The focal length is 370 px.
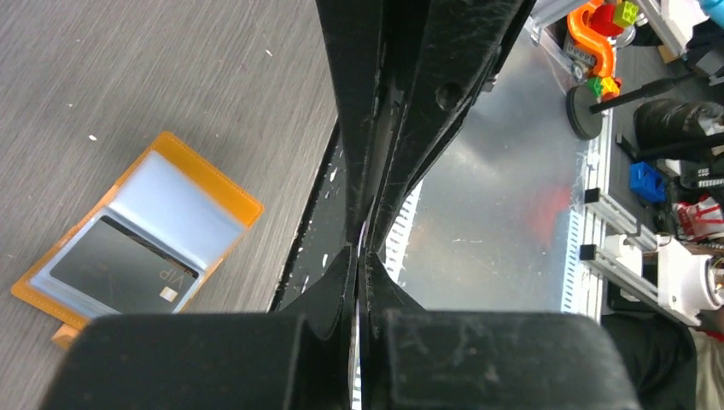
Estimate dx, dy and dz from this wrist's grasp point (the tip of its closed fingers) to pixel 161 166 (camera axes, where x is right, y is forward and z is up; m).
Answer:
(-0.152, 0.135, 0.049)

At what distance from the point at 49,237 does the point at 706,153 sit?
13.013 ft

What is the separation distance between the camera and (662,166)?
3.283 metres

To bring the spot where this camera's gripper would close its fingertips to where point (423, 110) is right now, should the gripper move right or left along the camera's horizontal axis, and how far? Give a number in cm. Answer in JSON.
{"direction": "right", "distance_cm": 2.3}

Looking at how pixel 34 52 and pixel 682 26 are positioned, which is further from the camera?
pixel 682 26

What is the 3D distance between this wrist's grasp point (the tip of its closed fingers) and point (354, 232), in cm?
1.0

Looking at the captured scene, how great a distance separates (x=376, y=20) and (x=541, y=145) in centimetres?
62.9

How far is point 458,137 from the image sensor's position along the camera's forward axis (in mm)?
531

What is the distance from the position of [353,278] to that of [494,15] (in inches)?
3.11

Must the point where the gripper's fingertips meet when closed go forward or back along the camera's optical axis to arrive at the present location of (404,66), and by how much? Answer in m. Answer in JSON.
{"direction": "back", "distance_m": 0.033}

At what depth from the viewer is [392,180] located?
138 mm

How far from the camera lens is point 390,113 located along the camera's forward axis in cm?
12.7

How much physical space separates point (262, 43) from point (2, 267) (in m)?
0.291

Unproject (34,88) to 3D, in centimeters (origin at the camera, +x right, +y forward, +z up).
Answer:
(-25.1, 28.0, 9.0)

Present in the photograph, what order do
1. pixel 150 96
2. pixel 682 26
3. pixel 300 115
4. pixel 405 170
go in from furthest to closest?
pixel 682 26
pixel 300 115
pixel 150 96
pixel 405 170

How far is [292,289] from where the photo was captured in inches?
14.47

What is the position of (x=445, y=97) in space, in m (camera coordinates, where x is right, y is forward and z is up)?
(0.026, 0.116, 0.034)

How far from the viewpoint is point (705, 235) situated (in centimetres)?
307.0

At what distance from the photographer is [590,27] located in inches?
28.05

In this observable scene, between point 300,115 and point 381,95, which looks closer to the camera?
point 381,95

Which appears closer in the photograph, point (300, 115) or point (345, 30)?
point (345, 30)

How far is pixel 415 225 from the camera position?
18.23 inches

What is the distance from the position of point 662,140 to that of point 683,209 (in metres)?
0.752

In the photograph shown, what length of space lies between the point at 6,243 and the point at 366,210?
27.6 centimetres

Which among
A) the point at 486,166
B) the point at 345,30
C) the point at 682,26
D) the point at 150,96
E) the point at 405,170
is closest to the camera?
the point at 345,30

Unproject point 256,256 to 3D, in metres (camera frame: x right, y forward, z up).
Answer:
(-0.101, 0.353, -0.048)

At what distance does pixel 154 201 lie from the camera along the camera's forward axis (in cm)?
29.1
